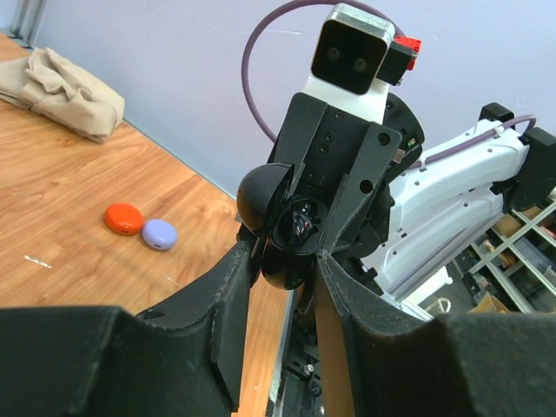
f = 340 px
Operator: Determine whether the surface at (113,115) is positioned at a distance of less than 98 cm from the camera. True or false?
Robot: true
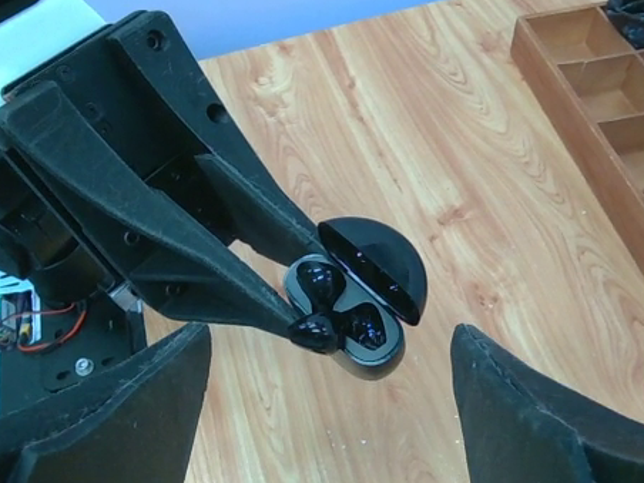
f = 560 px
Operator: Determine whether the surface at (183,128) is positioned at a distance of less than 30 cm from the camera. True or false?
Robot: true
